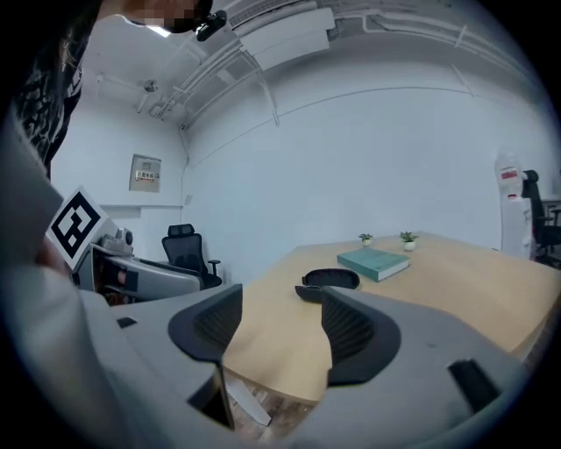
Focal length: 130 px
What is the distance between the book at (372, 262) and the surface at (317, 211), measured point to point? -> 75.3 centimetres.
